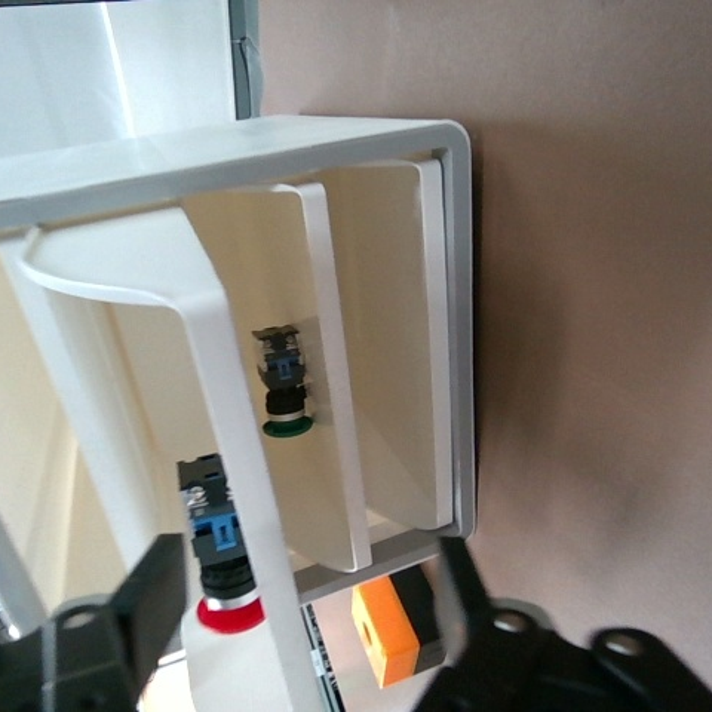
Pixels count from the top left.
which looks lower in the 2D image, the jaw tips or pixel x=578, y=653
pixel x=578, y=653
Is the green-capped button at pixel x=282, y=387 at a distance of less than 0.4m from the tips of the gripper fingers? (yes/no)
yes
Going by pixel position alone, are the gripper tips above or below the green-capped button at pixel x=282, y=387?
below
